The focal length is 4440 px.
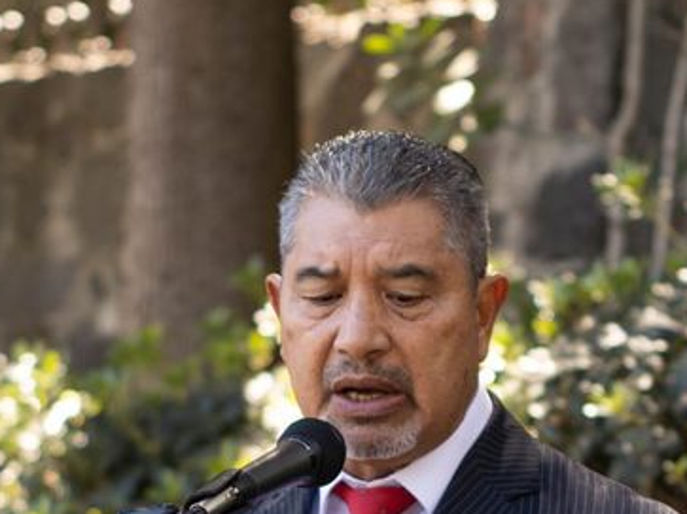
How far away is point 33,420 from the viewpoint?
11.7 meters

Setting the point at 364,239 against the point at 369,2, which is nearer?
the point at 364,239

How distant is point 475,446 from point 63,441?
5082 millimetres

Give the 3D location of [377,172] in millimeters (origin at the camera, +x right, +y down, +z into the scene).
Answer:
(48, -119, 6254)

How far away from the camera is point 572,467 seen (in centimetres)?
637

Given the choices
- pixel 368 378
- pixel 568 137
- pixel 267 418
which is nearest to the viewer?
pixel 368 378

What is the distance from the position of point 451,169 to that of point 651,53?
6.15 metres

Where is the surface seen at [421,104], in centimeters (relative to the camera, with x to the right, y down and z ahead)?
(24, -47, 1367)

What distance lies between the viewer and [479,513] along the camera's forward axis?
6114 mm

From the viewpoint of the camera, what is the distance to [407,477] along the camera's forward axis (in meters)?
6.20

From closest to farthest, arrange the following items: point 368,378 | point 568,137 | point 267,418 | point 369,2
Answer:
point 368,378, point 267,418, point 568,137, point 369,2

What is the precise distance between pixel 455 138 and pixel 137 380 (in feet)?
4.23

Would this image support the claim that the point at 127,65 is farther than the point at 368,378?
Yes

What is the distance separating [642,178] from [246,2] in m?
3.92

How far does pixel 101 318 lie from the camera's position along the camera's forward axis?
678 inches

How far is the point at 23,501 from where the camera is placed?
36.7ft

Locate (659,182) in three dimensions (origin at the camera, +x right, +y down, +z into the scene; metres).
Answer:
(0.85, -0.20, 11.88)

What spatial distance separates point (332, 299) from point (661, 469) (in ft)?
9.09

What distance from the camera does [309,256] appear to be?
20.5 feet

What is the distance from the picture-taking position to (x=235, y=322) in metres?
13.1

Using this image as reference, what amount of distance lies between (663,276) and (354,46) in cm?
488

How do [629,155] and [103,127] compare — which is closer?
[629,155]

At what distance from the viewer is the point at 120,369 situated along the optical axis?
1228 centimetres
